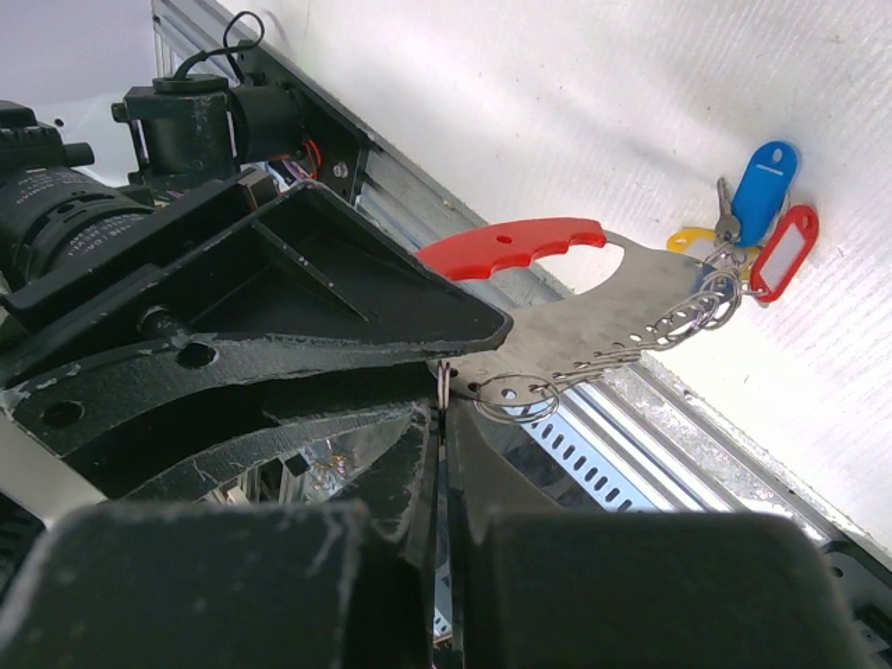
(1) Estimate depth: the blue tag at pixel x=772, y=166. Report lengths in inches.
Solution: 9.4 in
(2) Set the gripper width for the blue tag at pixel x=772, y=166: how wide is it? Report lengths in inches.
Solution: 0.8 in
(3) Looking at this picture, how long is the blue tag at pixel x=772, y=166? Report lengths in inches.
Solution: 1.9 in
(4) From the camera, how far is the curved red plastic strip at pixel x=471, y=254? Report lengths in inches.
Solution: 7.8 in
